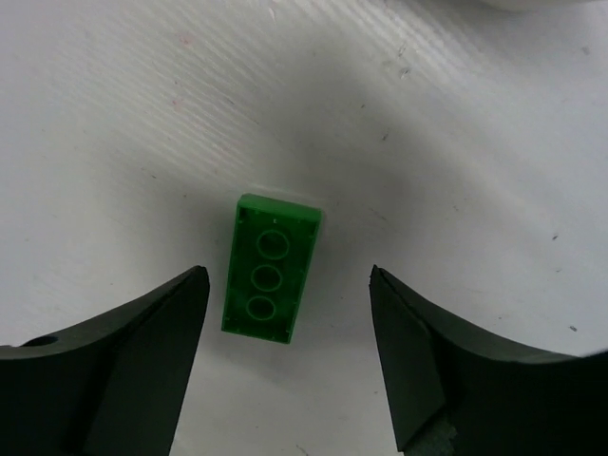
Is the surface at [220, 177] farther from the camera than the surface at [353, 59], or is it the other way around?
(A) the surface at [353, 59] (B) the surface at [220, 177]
B
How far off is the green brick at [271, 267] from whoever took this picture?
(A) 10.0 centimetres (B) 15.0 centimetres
B
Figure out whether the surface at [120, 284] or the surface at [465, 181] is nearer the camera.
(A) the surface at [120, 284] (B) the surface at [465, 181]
B
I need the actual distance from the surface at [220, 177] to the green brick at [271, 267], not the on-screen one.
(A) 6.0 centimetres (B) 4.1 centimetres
B
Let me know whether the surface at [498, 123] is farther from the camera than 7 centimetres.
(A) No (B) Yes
B
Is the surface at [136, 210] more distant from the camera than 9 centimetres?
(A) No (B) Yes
B
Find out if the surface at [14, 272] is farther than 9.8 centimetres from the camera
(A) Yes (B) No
A
